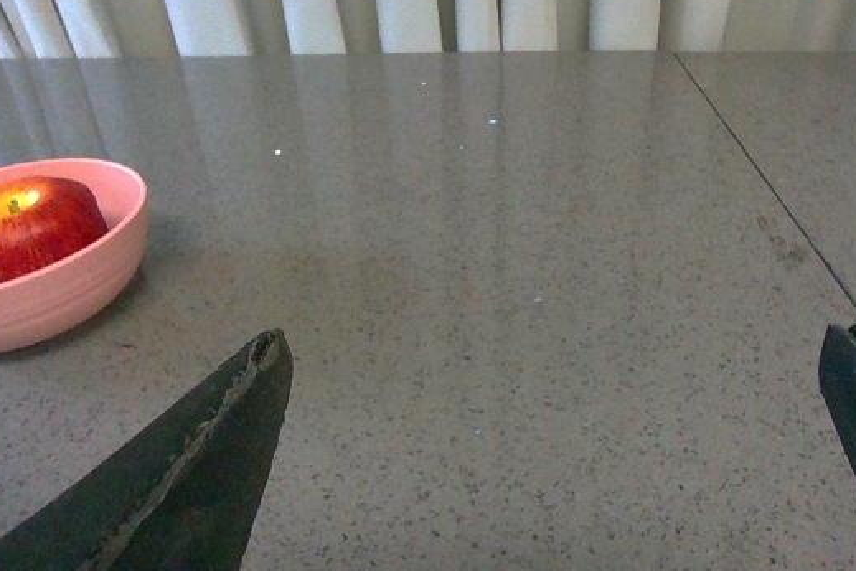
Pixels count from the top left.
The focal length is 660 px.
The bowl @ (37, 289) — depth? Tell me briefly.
Roughly 11.4 inches.
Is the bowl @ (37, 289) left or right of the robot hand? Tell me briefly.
Left, that's it.
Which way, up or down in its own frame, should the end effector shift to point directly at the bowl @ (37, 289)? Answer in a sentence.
Shift down.
